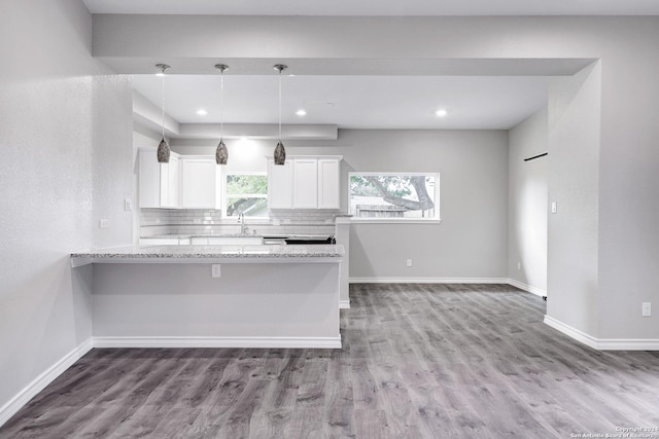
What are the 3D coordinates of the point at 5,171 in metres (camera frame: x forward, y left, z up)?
(2.26, 1.83, 0.27)

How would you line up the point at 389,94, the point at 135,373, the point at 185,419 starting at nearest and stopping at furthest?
the point at 185,419, the point at 135,373, the point at 389,94

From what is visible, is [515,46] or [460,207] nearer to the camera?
[515,46]

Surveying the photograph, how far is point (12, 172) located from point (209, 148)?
4755 mm

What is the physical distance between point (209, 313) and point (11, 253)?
1504mm

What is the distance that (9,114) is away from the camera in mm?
2293

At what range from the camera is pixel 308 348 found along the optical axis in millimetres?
3416

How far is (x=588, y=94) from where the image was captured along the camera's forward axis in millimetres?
3527

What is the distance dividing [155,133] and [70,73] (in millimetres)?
3526

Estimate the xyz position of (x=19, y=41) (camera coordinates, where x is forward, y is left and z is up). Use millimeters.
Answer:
(2387, 1849, 1061)

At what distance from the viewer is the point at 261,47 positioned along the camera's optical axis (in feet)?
10.8

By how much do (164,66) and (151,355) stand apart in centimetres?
243

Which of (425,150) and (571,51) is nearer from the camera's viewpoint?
(571,51)

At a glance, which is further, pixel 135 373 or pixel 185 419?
pixel 135 373

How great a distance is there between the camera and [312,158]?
21.6 feet

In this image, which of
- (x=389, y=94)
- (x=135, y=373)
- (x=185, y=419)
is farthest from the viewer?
(x=389, y=94)

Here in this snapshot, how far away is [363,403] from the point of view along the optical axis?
242 cm

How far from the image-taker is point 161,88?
16.1ft

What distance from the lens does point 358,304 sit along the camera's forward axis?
17.2ft

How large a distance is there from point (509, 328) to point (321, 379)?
234 centimetres

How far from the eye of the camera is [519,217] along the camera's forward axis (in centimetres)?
654

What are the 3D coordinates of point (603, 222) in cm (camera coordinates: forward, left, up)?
(338, -231, -3)

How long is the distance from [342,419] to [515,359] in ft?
5.64
